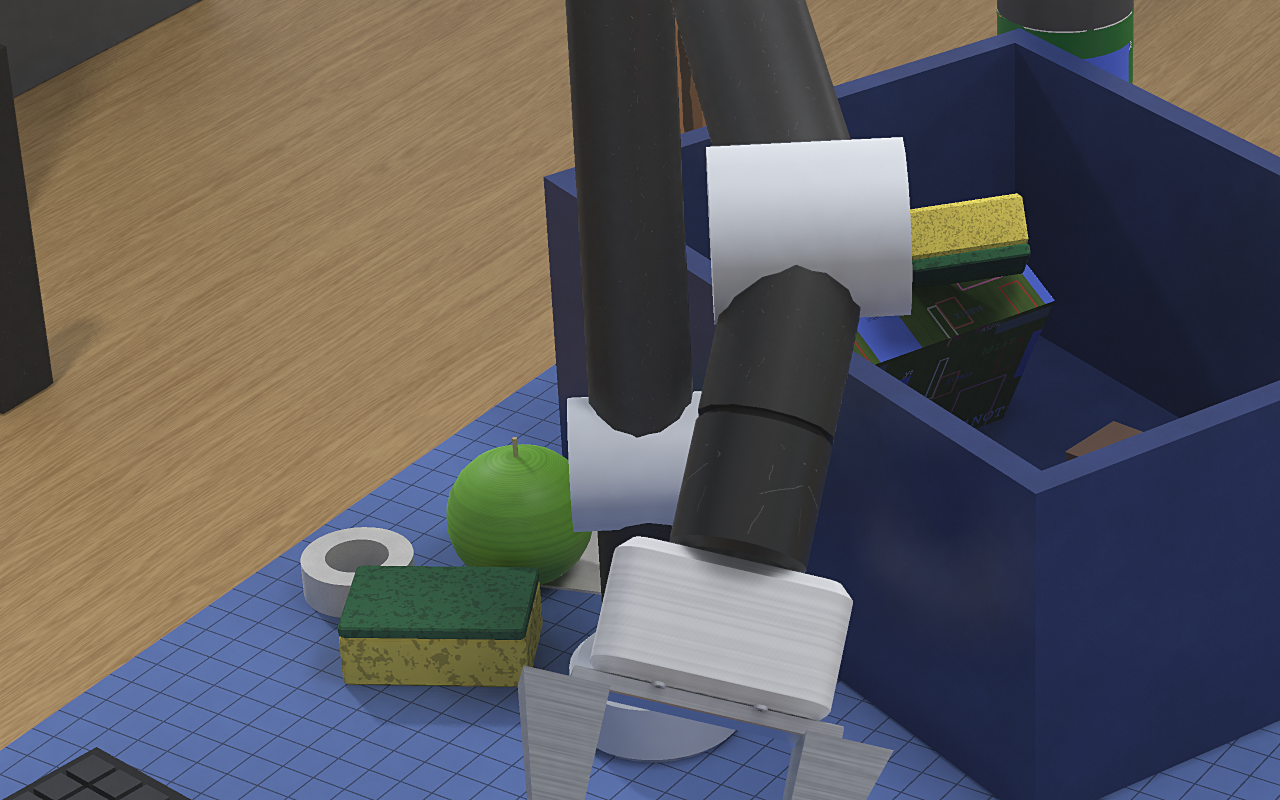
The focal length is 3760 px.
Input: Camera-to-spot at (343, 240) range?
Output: Looks like 3.89 m.
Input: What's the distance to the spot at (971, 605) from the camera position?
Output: Maybe 1.65 m.
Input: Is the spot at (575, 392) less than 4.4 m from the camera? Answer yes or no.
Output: Yes.
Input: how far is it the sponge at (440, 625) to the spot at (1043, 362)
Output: Looks like 0.43 m.
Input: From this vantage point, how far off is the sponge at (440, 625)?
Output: It's about 1.78 m away.
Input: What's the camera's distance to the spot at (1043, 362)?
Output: Roughly 2.04 m from the viewpoint.
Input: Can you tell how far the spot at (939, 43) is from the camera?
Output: The depth is 4.26 m.
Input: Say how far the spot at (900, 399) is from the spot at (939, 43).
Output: Close to 2.64 m.
